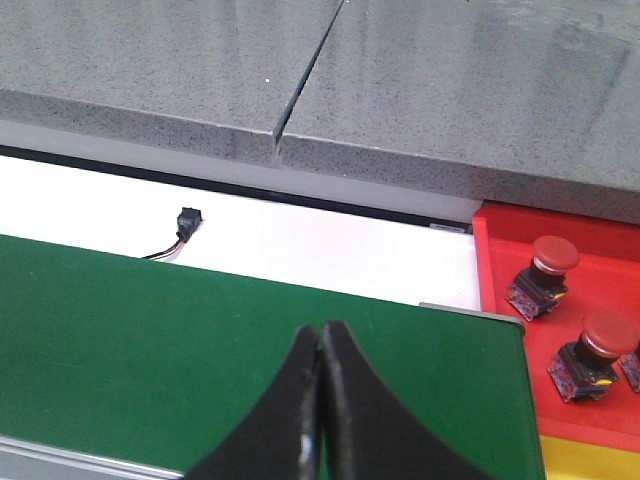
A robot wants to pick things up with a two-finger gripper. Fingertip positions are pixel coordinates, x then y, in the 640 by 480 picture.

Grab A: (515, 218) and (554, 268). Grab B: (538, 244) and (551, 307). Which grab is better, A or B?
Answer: B

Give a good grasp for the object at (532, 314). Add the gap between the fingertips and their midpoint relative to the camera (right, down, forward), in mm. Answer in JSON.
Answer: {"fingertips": [[511, 258], [578, 290]], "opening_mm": 59, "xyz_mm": [199, 40, 434]}

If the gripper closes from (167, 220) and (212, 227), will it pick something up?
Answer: Yes

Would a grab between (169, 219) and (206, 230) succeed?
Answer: Yes

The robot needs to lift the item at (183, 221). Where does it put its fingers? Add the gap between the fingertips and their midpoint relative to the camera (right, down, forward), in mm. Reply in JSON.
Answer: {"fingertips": [[168, 222], [207, 230]], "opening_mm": 42, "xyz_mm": [-134, -2, 514]}

